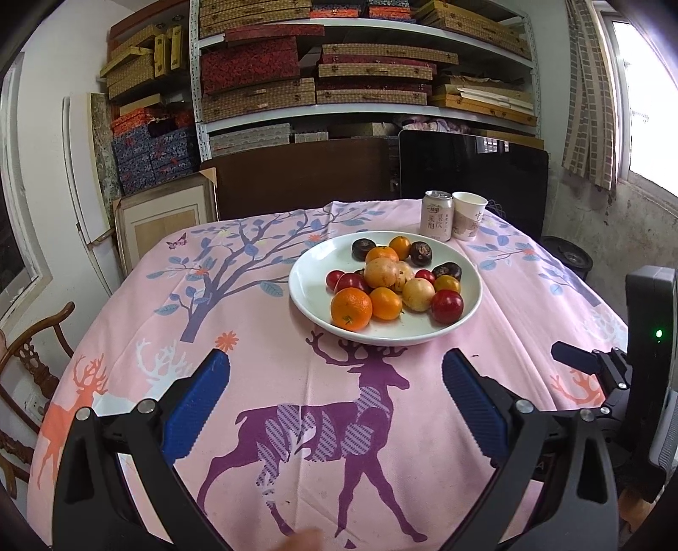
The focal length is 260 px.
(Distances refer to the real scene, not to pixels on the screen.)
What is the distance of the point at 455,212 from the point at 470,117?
1059 mm

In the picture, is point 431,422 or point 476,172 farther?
point 476,172

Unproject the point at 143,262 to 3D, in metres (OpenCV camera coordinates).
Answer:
(-0.439, -0.040, 0.481)

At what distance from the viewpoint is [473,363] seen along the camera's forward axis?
244 mm

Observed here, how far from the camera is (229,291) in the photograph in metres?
0.379

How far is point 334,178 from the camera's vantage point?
3.796ft

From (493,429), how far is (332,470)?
159 millimetres

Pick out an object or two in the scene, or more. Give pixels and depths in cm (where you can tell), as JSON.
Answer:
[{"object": "paper cup", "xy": [467, 215], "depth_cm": 44.3}, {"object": "dark screen", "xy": [473, 178], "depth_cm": 109.6}, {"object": "white plate", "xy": [309, 293], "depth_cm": 34.3}, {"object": "wooden chair", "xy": [30, 365]}, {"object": "dark red plum", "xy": [446, 306], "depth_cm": 26.7}, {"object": "drink can", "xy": [437, 215], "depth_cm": 44.9}]

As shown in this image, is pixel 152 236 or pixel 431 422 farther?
pixel 152 236

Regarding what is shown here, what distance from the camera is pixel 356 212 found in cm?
61.5

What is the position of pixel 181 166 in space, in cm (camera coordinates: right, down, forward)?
(-81.0, -59.5, 110.5)

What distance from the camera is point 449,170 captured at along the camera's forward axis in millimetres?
1078

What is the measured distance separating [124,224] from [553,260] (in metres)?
1.709

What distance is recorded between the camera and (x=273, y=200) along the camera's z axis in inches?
46.17

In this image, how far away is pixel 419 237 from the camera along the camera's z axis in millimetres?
427

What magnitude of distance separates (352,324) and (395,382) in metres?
0.075

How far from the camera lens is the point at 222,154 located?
1.088 meters

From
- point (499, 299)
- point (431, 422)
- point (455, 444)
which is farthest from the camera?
point (499, 299)
